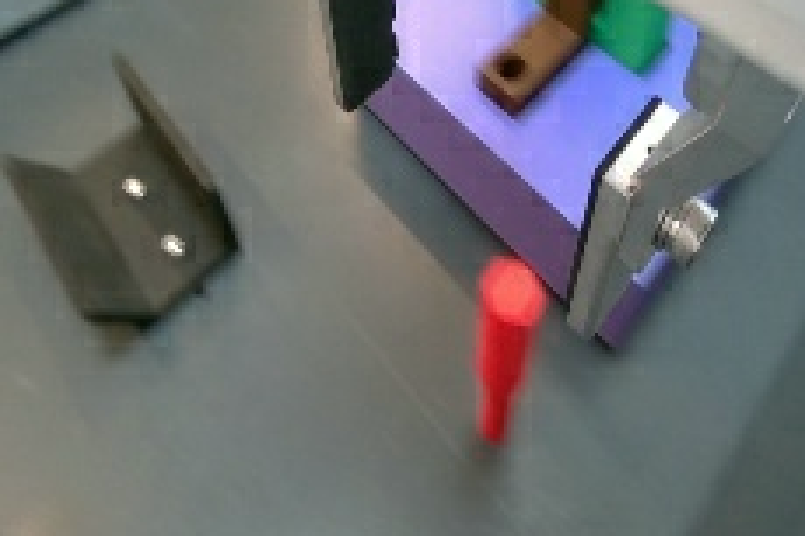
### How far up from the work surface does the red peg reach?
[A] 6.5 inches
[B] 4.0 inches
B

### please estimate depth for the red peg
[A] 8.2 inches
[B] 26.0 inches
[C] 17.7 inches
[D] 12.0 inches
A

